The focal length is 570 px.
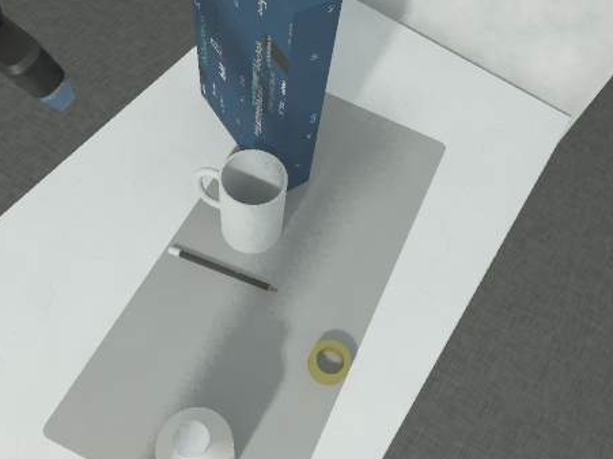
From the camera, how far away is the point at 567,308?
1594mm

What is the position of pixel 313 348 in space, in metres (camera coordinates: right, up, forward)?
(0.008, -0.135, 0.644)

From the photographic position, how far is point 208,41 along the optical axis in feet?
2.293

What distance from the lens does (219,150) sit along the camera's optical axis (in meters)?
0.785

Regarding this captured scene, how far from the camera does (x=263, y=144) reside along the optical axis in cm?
70.2

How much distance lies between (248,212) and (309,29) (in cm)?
20.6

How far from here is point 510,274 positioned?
162.7 centimetres

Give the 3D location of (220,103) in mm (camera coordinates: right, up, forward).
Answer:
(-116, 170, 769)

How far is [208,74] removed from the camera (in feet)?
2.479

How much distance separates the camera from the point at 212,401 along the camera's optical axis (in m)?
0.625

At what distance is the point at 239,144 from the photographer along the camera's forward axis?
78.0cm

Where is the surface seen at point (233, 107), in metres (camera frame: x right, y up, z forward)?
(-0.095, 0.157, 0.735)

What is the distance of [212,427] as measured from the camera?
0.503 meters
